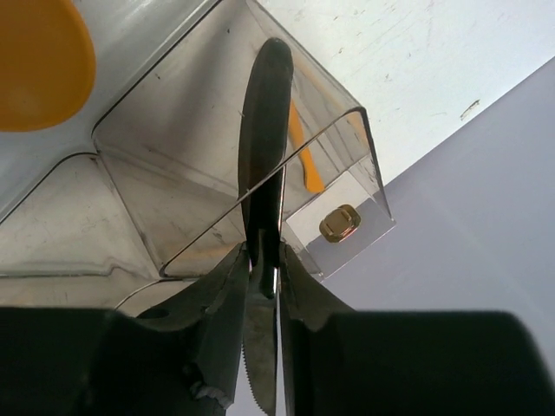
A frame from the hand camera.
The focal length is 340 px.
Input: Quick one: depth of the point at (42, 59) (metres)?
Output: The depth is 0.080 metres.
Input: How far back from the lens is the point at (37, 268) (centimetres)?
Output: 16.1 centimetres or so.
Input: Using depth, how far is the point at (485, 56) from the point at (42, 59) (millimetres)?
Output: They're about 331 millimetres apart.
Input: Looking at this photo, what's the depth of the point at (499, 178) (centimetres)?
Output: Close to 43.3 centimetres.
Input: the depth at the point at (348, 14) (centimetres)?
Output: Around 14.8 centimetres.
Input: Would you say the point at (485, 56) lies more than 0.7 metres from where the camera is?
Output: nope
